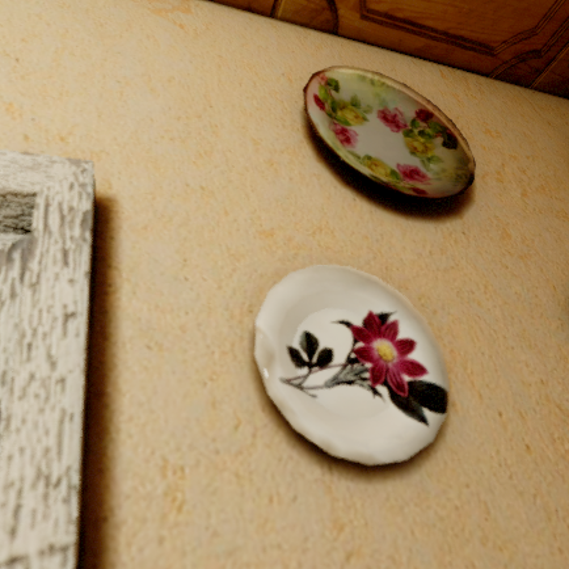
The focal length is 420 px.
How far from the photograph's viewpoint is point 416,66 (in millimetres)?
1146

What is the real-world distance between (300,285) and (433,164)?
0.48 metres

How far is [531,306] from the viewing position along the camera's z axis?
761mm

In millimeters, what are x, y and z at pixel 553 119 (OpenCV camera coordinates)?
(778, -474, 1269)

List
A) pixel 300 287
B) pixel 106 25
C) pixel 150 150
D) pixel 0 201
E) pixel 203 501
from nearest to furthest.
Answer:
pixel 203 501 < pixel 0 201 < pixel 300 287 < pixel 150 150 < pixel 106 25

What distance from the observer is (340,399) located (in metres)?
0.51

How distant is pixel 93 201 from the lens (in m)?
0.52

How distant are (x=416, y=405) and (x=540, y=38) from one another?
3.89 ft

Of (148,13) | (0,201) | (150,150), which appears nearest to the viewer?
(0,201)

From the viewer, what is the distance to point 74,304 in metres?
0.41

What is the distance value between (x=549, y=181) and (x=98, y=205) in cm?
102

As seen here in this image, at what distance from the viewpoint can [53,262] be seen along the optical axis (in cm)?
43

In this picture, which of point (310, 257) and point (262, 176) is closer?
point (310, 257)

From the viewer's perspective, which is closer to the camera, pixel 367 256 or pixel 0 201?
pixel 0 201

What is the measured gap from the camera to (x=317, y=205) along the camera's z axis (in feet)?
2.33

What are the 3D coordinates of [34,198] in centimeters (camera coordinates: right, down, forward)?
(-28, -10, 47)

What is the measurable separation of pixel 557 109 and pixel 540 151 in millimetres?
321

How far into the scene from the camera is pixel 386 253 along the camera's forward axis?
703 mm

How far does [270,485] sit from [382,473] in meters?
0.14

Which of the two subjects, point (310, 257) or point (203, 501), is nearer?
point (203, 501)

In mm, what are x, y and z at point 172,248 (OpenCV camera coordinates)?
(-152, -47, 562)

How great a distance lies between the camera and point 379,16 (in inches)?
41.9

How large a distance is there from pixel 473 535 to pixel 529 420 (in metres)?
0.21
